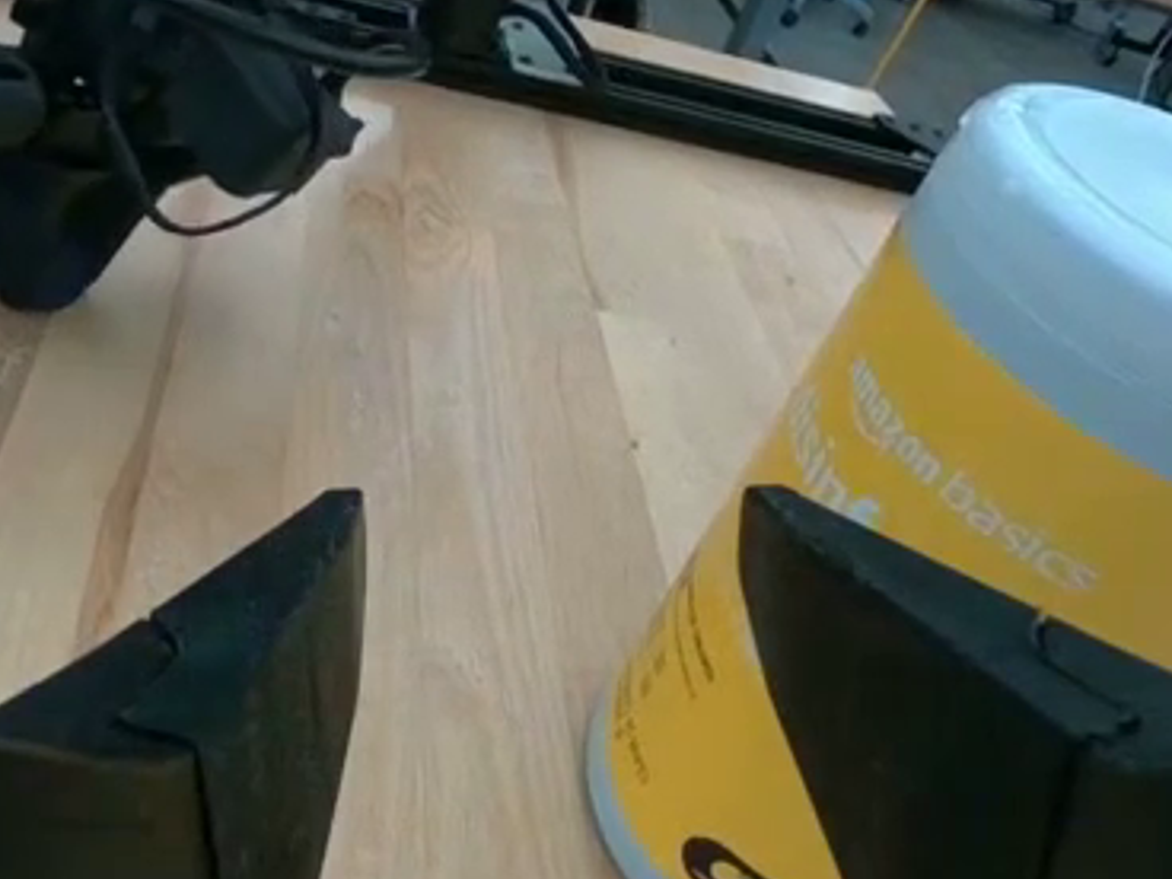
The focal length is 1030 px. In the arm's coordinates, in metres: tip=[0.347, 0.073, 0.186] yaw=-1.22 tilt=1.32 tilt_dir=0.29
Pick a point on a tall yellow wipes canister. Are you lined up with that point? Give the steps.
Tall yellow wipes canister: pixel (1129, 396)
Spot straight below the gripper: below the image
Gap right in the image ≈ 0.096 m
Gap up in the image ≈ 0.048 m
Image right, in the arm's axes = (cos(yaw), sin(yaw)) = (cos(-1.22), sin(-1.22)) = (0.344, -0.939)
Image up, in the arm's axes = (-sin(yaw), cos(yaw)) = (0.939, 0.344)
Move = gap right × image right + gap up × image up = 0.096 × (0.344, -0.939) + 0.048 × (0.939, 0.344) = (0.078, -0.074) m
Goal = tip + move = (0.347, 0.073) + (0.078, -0.074) = (0.425, -0.001) m
Distance to move = √(0.078² + (-0.074)²) = 0.108 m
Lined up (within 0.02 m)? 0.108 ≥ 0.02, so no
